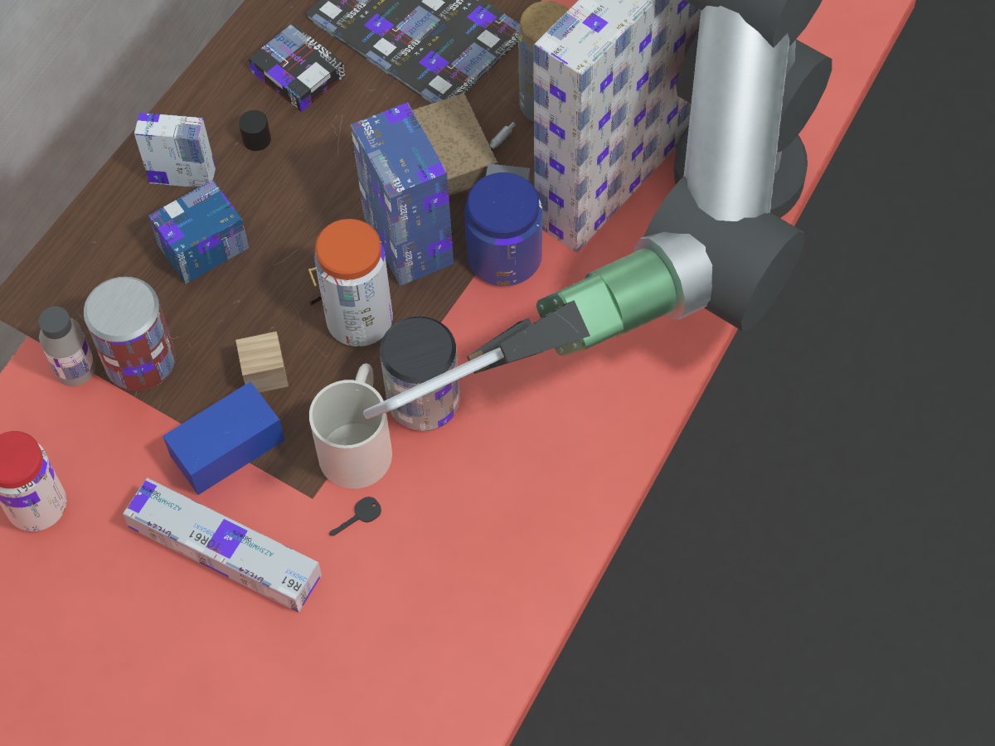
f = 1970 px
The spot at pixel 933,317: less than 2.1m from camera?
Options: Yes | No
No
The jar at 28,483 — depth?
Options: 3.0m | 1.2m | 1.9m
1.9m
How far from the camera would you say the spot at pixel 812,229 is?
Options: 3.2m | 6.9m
3.2m
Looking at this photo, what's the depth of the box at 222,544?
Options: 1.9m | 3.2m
1.9m
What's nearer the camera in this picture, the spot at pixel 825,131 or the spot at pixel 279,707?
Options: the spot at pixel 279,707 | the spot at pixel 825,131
the spot at pixel 279,707
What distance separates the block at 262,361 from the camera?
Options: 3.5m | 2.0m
2.0m
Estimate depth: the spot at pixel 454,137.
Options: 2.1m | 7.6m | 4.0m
2.1m
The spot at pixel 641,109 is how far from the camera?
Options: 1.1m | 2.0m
2.0m
